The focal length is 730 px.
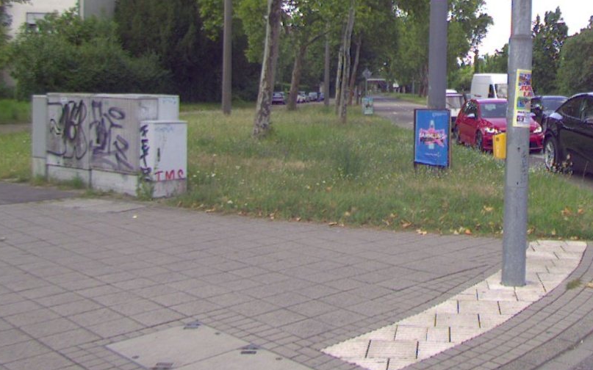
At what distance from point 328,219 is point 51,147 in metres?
5.70

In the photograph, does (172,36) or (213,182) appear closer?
(213,182)

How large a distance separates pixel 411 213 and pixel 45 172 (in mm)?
6697

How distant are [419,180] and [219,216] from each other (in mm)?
3168

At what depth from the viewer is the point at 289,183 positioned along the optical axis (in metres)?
9.83

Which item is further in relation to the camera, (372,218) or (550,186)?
(550,186)

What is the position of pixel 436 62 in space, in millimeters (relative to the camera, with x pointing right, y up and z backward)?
(2300, 1922, -11658)

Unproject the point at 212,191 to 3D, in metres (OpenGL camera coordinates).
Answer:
(-1.10, -0.06, -10.28)

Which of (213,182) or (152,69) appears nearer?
(213,182)

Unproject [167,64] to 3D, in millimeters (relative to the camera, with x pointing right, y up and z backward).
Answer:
(-8590, 7884, -50767)

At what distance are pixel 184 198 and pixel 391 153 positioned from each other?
630 centimetres

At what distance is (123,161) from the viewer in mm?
11180

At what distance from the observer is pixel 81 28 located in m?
46.7

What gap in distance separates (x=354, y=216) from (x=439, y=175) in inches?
116

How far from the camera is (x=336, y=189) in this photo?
11.0 meters

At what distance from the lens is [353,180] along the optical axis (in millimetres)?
11130

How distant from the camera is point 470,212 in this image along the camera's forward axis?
8534 millimetres

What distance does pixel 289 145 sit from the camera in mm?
17274

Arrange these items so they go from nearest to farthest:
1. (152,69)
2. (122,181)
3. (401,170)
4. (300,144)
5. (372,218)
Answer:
(372,218)
(122,181)
(401,170)
(300,144)
(152,69)

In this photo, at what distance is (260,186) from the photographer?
1006 cm

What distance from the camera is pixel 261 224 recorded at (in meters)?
8.68

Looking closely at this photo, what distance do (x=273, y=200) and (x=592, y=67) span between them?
66714mm

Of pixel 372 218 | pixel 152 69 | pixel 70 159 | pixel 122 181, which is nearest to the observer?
pixel 372 218
